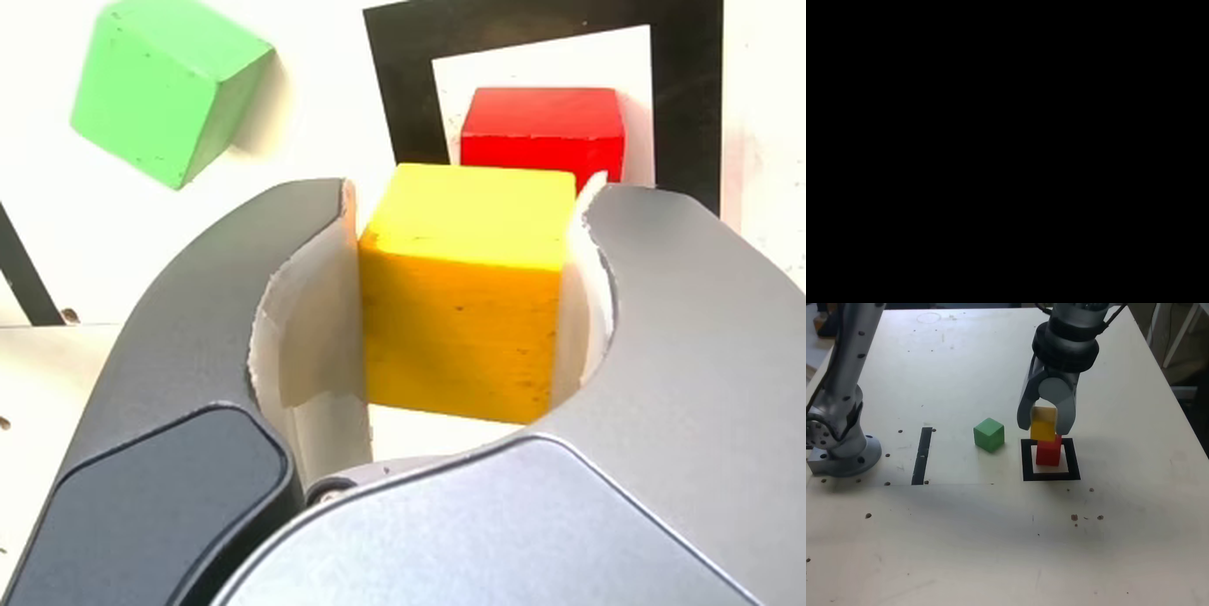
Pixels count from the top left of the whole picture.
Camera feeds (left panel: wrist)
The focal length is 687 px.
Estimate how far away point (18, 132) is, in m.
0.26
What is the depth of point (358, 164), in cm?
23.2
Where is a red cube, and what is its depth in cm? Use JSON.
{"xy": [543, 136], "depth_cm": 17.1}
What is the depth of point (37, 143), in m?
0.26
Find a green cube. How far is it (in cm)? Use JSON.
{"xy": [163, 83], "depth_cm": 18.9}
